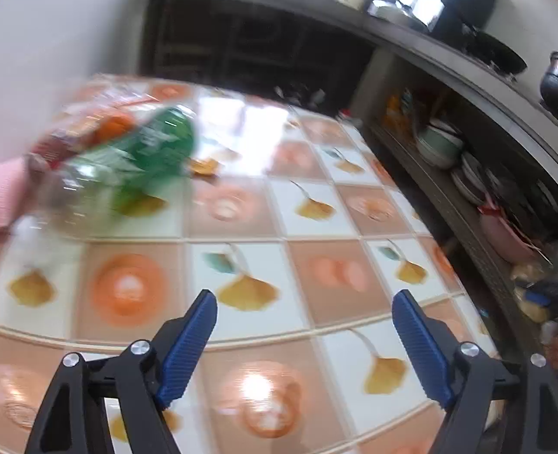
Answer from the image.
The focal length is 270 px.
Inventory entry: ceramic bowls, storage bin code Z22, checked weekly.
depth of pixel (127, 80) relative to pixel (300, 426), how much more
Round it. Pixel (127, 80) sits 0.29 meters further back.
Say the depth of the patterned table located at (257, 264). Round it. 0.24 meters from the camera.
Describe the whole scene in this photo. A table with a checked pattern of white and brownish-orange squares, decorated with leaf and fruit-like motifs, fills most of the view. Some blurry items, including something green and something orange, sit at its far left, and a dark shelf holding dishes runs along the right. Two gripper fingers in black and blue reach in from the bottom edge.
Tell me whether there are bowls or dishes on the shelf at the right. Yes, there are.
What distance is there between pixel (453, 96) and the patterned table located at (257, 264)? Round it. I'd say 1.28 meters.
Determine whether pixel (94, 299) or pixel (254, 173) is closer to the camera. Pixel (94, 299) is nearer the lens.
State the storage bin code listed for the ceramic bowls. The storage bin code is Z22.
